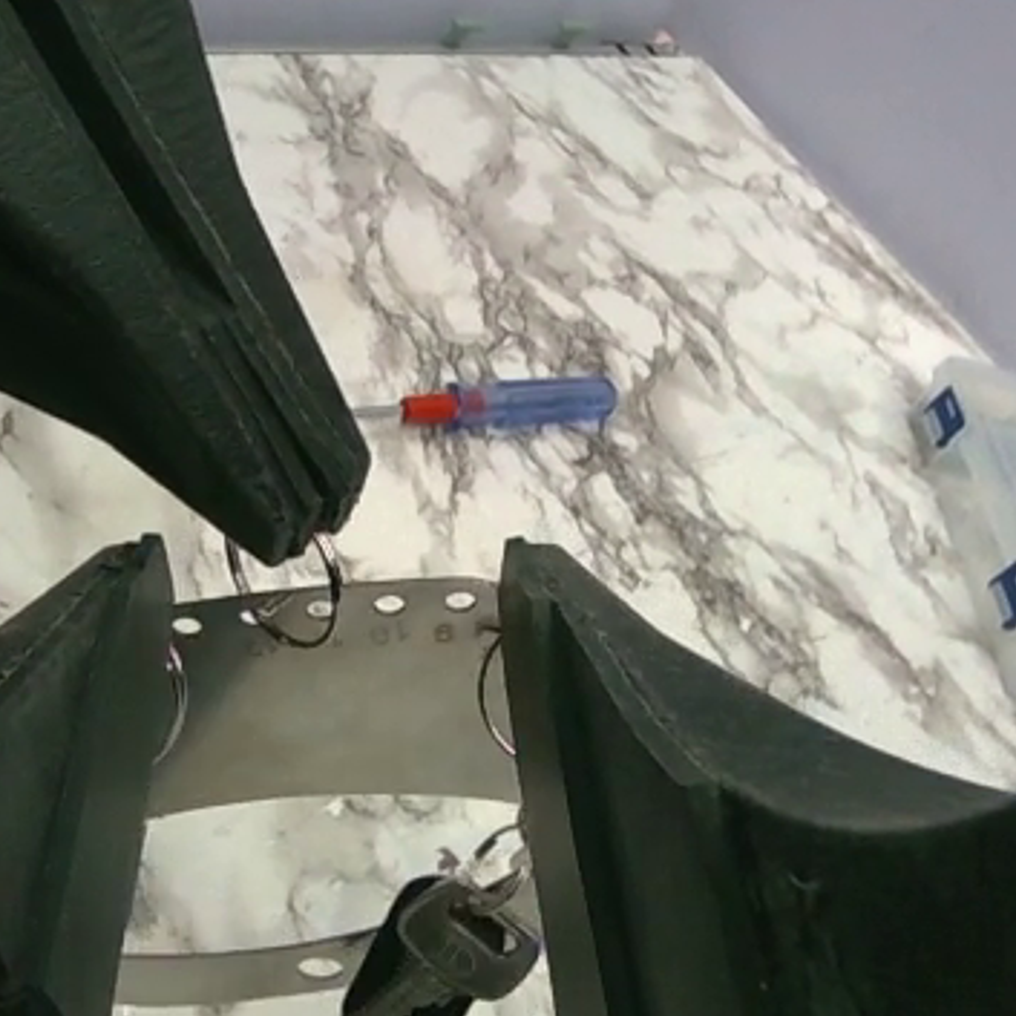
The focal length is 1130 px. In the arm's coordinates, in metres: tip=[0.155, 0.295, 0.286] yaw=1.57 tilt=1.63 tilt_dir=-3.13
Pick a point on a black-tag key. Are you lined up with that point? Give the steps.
Black-tag key: at (444, 956)
Spot straight below the gripper: (294, 657)
Offset right in the image ~ 0.042 m
Offset up in the image ~ -0.020 m
Image right, in the arm's axes = (cos(yaw), sin(yaw)) = (cos(1.57), sin(1.57)) = (0.001, 1.000)
Image up, in the arm's axes = (-sin(yaw), cos(yaw)) = (-1.000, 0.001)
Move = offset right * image right + offset up * image up = 0.042 * (0.001, 1.000) + (-0.020) * (-1.000, 0.001) = (0.020, 0.042) m
Target = tip + move = (0.155, 0.295) + (0.020, 0.042) = (0.175, 0.337) m
Length of the move = sqrt(0.020**2 + 0.042**2) = 0.047 m
Lined up (within 0.02 m)? 0.047 >= 0.02, so no
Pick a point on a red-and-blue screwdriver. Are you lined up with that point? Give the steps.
Red-and-blue screwdriver: at (502, 404)
Spot straight below the gripper: (294, 657)
Offset right in the image ~ 0.142 m
Offset up in the image ~ 0.303 m
Image right, in the arm's axes = (cos(yaw), sin(yaw)) = (cos(1.57), sin(1.57)) = (0.001, 1.000)
Image up, in the arm's axes = (-sin(yaw), cos(yaw)) = (-1.000, 0.001)
Move = offset right * image right + offset up * image up = 0.142 * (0.001, 1.000) + 0.303 * (-1.000, 0.001) = (-0.303, 0.142) m
Target = tip + move = (0.155, 0.295) + (-0.303, 0.142) = (-0.148, 0.437) m
Length of the move = sqrt((-0.303)**2 + 0.142**2) = 0.335 m
Lined up (within 0.02 m)? 0.335 >= 0.02, so no
